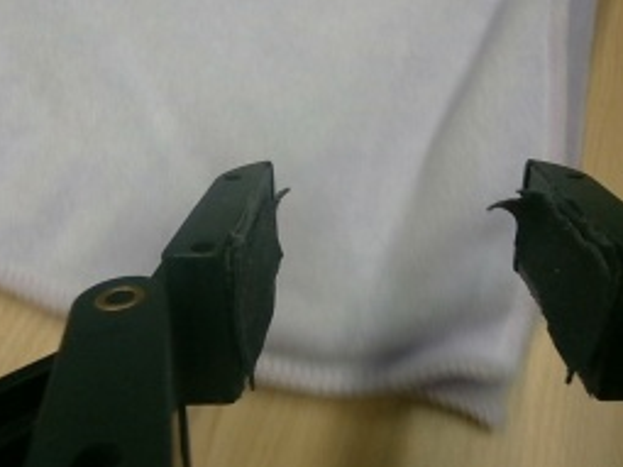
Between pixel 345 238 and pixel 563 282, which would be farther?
pixel 345 238

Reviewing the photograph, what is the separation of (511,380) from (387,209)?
63 millimetres

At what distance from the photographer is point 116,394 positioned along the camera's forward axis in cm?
6.1

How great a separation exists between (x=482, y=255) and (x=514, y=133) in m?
0.053

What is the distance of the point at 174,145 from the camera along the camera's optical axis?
183 mm

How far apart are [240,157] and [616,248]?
0.130m

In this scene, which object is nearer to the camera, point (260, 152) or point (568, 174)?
point (568, 174)

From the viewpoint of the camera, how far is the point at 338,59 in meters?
0.202

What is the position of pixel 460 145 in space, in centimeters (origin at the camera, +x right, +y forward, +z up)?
(5.3, 18.2, 3.1)

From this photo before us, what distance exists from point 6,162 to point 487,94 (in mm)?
168

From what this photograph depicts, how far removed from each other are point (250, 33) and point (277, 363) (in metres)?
0.131

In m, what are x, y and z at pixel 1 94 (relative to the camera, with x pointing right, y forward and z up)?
(-0.108, 0.194, 0.049)

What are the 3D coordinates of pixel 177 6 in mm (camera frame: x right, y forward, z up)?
(-54, 217, 92)

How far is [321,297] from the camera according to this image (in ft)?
0.512

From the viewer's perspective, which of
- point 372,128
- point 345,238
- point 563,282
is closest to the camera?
point 563,282

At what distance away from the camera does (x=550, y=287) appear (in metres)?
0.091

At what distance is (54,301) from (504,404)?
0.418 feet

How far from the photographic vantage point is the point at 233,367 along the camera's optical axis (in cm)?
8.3

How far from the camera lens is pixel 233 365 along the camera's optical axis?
0.083m

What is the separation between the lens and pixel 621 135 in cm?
18.5

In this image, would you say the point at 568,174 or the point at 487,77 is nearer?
the point at 568,174

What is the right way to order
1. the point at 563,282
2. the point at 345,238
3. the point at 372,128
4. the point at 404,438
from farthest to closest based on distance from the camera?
the point at 372,128
the point at 345,238
the point at 404,438
the point at 563,282

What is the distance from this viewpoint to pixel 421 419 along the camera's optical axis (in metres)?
0.140
